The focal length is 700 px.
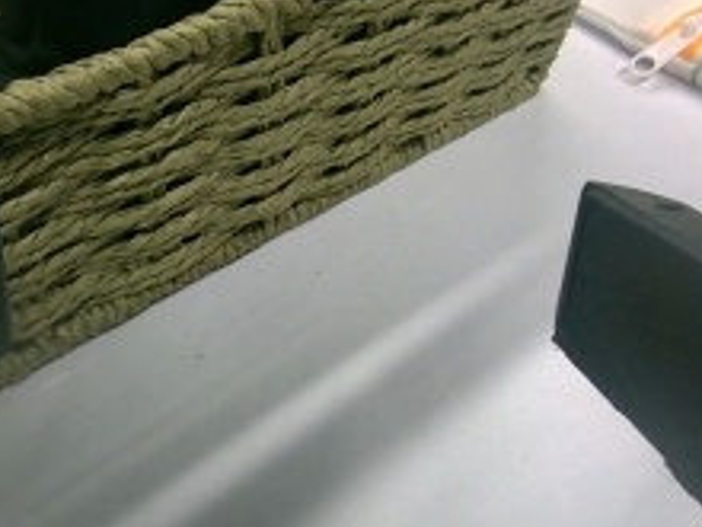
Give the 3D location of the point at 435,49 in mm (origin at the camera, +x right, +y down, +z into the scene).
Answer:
(19, -51, 169)

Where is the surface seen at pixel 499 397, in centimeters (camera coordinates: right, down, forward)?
(3.2, 3.0, 16.1)

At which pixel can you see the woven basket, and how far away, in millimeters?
(237, 132), 138 millimeters

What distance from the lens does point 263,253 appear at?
0.579ft

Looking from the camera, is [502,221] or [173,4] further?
[502,221]

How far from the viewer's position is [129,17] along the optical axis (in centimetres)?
14.1

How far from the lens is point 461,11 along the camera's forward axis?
165mm

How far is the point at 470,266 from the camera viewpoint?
0.602 ft

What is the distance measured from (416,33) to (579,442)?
96 millimetres

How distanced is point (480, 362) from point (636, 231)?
0.080m

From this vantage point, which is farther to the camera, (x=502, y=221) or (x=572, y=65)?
(x=572, y=65)

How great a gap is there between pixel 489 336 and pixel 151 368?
7.9 centimetres

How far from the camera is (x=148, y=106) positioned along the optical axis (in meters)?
0.117

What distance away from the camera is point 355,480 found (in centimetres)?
14.4

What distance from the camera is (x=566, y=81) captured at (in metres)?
0.238

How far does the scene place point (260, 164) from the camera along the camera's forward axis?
0.498ft

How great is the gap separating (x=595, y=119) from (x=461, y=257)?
0.077 meters

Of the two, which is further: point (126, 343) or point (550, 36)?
point (550, 36)
